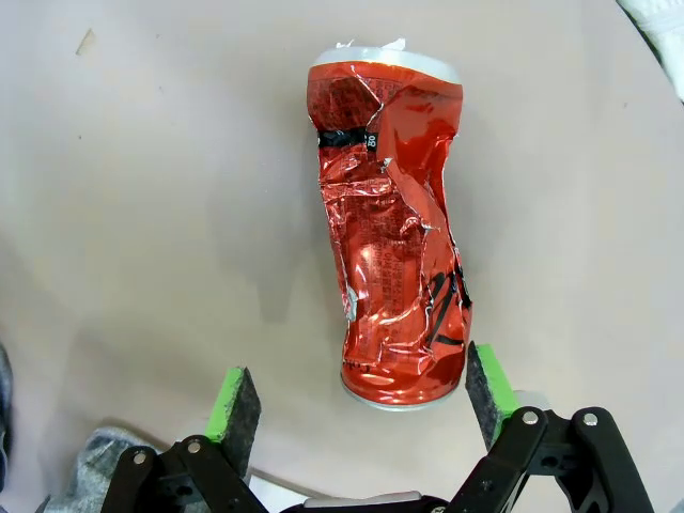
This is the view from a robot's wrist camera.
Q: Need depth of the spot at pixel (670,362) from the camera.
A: 22.3 centimeters
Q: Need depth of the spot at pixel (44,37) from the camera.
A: 11.5 centimeters
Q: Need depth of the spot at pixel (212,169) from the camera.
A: 14.7 centimeters
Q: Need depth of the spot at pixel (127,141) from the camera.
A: 13.8 centimeters
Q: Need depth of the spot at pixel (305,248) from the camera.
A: 16.2 centimeters
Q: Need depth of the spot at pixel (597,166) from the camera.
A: 16.4 centimeters
